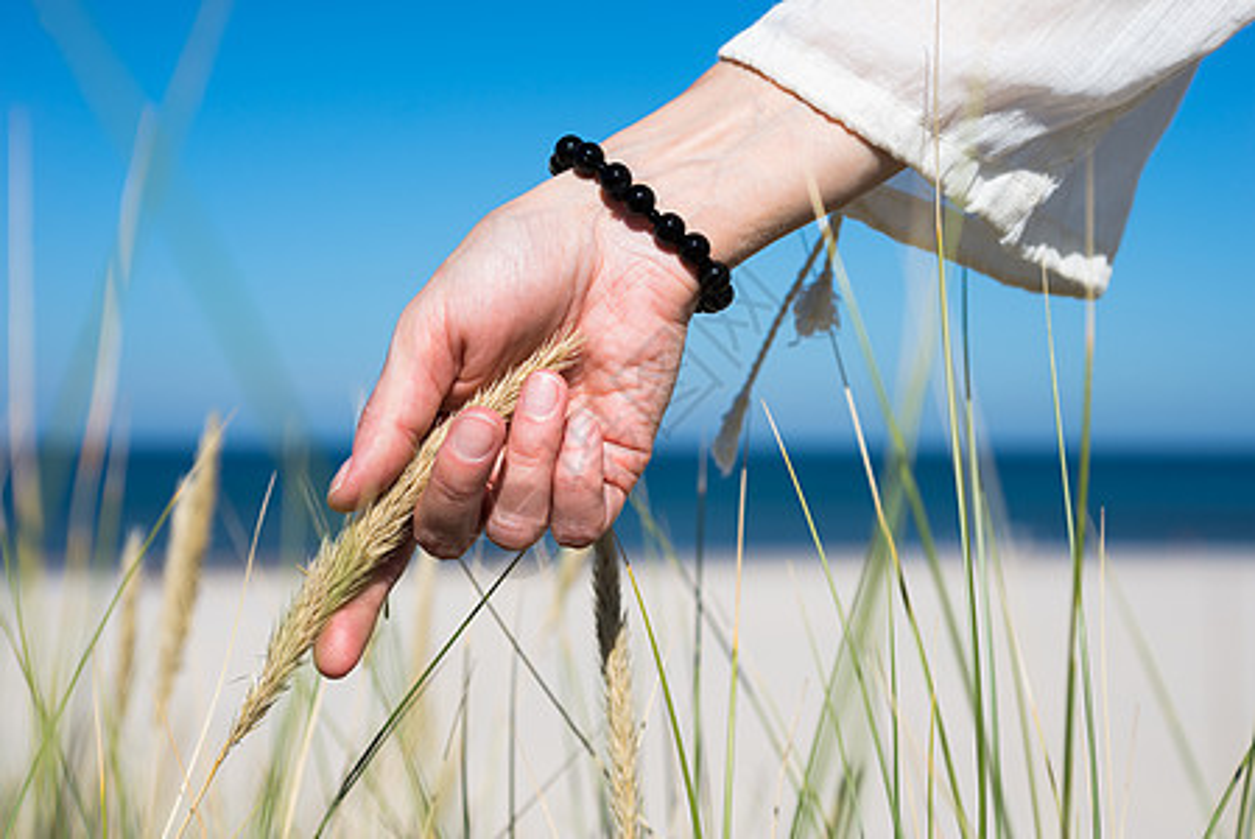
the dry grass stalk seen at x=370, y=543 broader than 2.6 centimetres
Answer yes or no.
No
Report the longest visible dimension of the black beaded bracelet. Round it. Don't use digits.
Seven centimetres
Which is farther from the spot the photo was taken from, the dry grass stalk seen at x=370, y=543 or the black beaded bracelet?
The black beaded bracelet
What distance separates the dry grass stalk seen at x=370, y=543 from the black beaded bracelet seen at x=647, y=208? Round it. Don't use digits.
Sixteen centimetres
